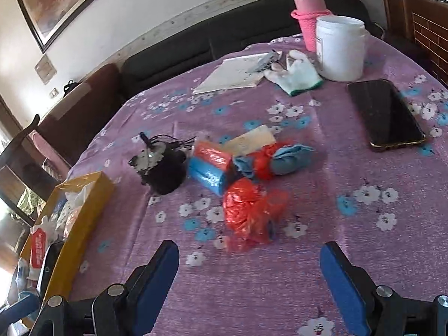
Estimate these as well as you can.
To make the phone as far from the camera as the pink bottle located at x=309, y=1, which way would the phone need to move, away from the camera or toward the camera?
Away from the camera.
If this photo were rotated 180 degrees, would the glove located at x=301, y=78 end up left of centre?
Yes.
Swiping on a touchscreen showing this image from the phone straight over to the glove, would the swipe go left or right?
Left.
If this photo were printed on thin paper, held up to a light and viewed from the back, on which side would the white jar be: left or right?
Left.
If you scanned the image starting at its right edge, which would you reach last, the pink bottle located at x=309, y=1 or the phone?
The pink bottle.
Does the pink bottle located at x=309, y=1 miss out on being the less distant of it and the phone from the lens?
Yes.
